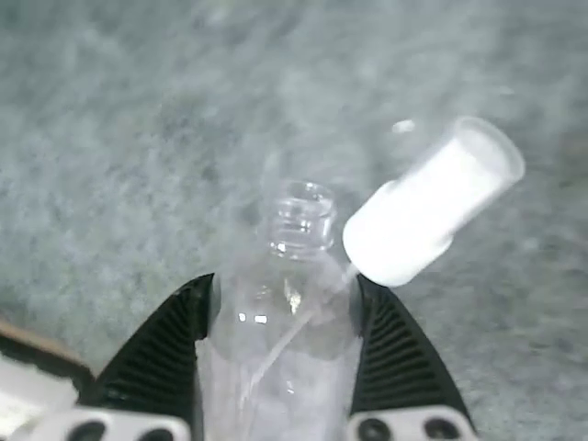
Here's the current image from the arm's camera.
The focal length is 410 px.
The depth of pixel (560, 242) is 0.114 m.
In the comparison between pixel (61, 107) and pixel (435, 332), the closer to the camera is pixel (61, 107).
Between pixel (107, 240) and pixel (317, 126), the more distant from the lens is pixel (107, 240).
Pixel (348, 168) lies at roughly 0.110 m from the camera.
The photo places pixel (387, 392) at a depth of 0.087 m.
